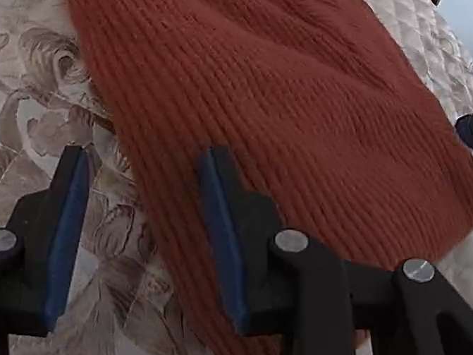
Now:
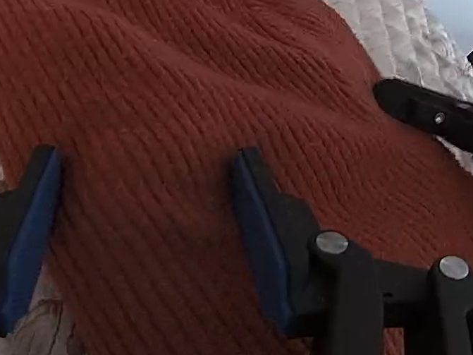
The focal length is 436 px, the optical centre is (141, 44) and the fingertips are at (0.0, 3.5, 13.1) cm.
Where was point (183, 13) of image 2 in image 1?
out of view
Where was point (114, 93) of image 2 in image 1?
[181, 45]
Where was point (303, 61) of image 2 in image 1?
[323, 35]
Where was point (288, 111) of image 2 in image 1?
[317, 65]
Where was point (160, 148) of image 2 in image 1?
[216, 89]
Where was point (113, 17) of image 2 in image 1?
out of view
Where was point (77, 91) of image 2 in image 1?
[157, 33]
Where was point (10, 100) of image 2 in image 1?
[101, 39]
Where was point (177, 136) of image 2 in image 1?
[228, 81]
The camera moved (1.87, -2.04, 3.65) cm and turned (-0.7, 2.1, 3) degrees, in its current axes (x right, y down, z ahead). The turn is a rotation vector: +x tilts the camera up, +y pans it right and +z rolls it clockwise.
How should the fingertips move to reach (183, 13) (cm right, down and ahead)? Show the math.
Same point in image 1: out of view, so can't triangulate
Estimated depth ≈ 16.6 cm
Right of the camera = (x - centre x) * depth / focal length = (183 - 141) * 16.6 / 436 = 1.6 cm
Down from the camera = (y - centre y) * depth / focal length = (13 - 44) * 16.6 / 436 = -1.2 cm
Offset = (right, down, depth) - fingertips = (1.6, -1.2, 16.6) - (0.0, 3.5, 13.1) = (1.6, -4.7, 3.5) cm
Is that point where the fingertips would close? no
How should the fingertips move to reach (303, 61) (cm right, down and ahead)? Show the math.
Same point in image 1: (323, 35)
Lens distortion: too large to triangulate
Estimated depth ≈ 16.5 cm
Right of the camera ≈ 6.5 cm
Down from the camera ≈ 0.7 cm
Offset = (right, down, depth) - fingertips = (6.5, 0.7, 16.5) - (0.0, 3.5, 13.1) = (6.5, -2.8, 3.4) cm
Is that point where the fingertips would close? no
